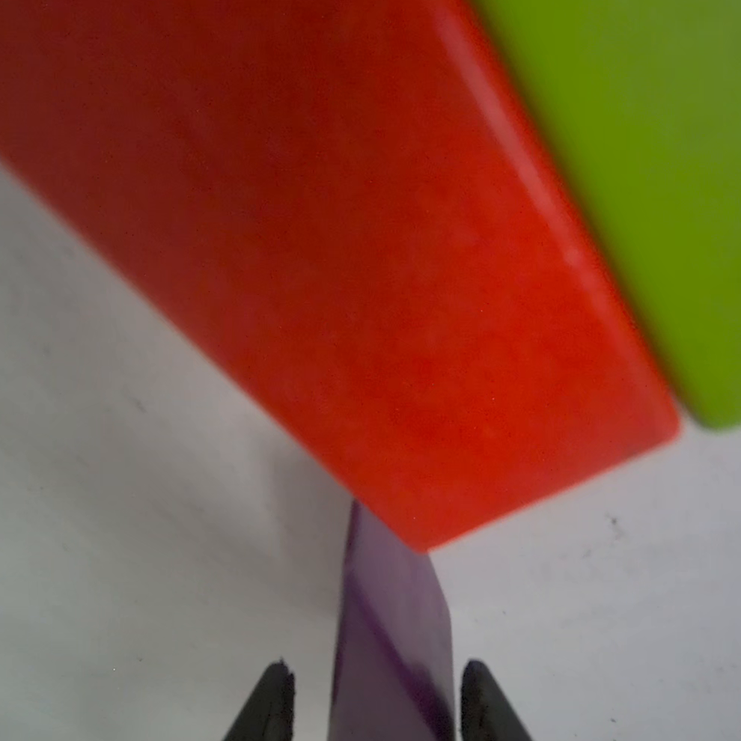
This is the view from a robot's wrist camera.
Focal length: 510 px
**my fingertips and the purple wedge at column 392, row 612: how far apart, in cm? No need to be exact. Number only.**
2

